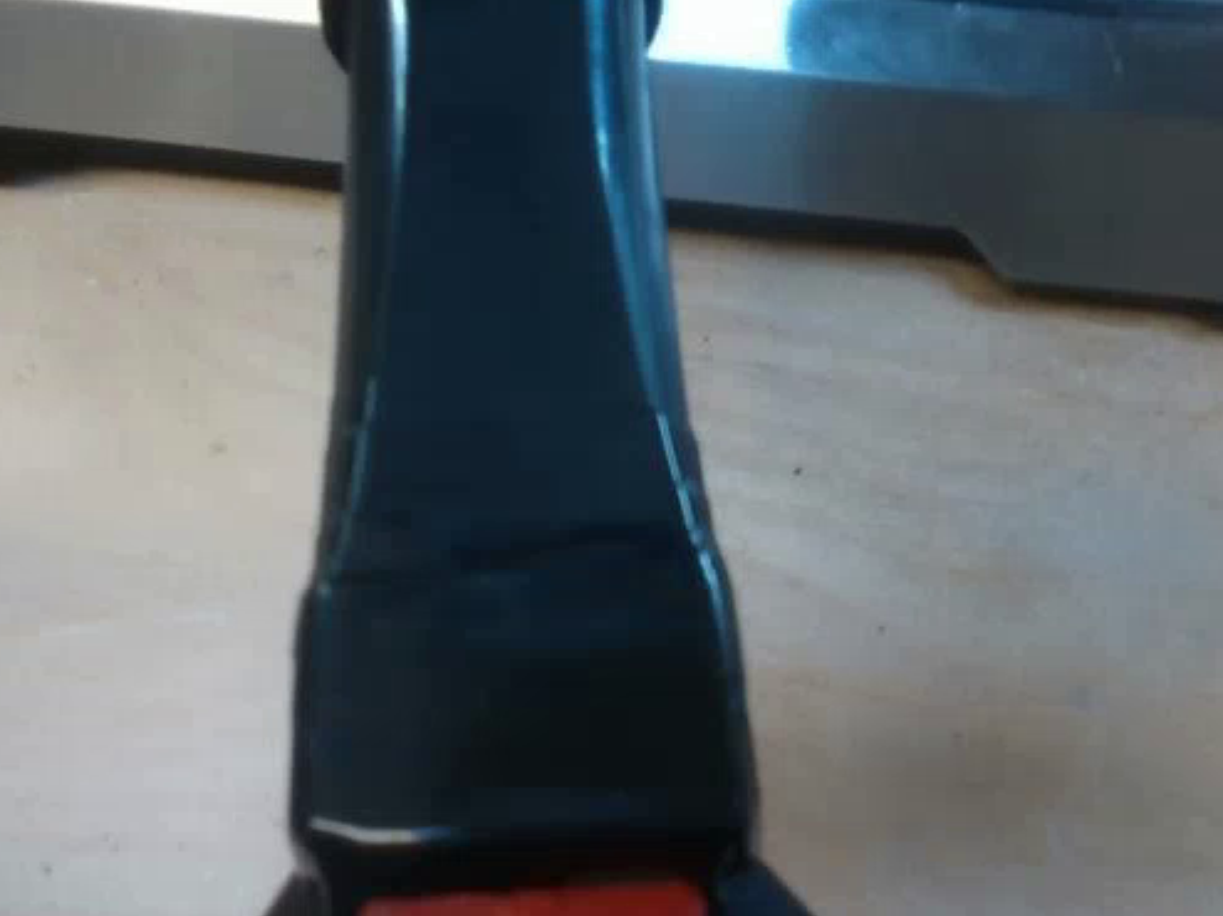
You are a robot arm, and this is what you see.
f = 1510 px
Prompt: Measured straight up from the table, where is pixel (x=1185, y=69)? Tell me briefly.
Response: Its height is 2.2 inches.

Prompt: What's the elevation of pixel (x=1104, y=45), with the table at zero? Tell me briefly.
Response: Its height is 2.2 inches.

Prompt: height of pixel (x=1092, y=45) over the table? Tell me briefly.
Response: Its height is 2.2 inches.

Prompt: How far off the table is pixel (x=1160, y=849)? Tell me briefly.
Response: Its height is 0.0 inches.

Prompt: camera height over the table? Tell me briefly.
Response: The camera is at 9.3 inches.

